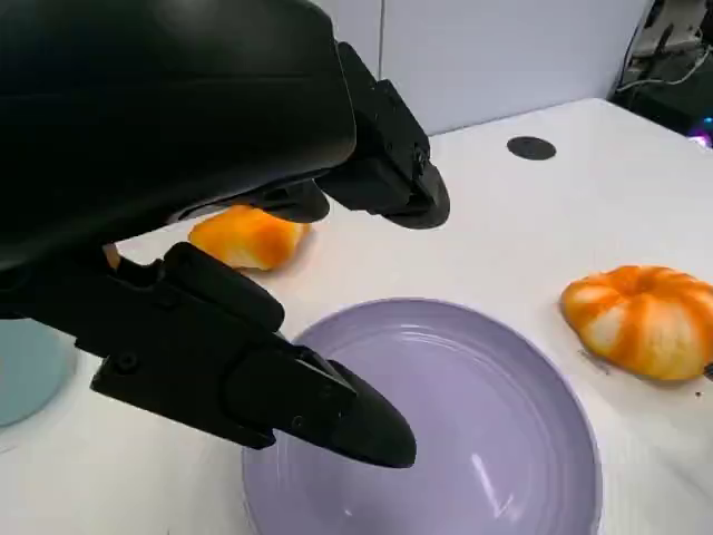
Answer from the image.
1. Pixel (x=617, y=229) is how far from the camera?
41.8 centimetres
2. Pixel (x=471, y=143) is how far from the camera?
54.0 centimetres
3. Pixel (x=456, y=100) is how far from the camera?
53.7 centimetres
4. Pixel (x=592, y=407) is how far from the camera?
28.8 centimetres
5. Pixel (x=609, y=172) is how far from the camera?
48.9 centimetres
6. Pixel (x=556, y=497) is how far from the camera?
24.2 centimetres
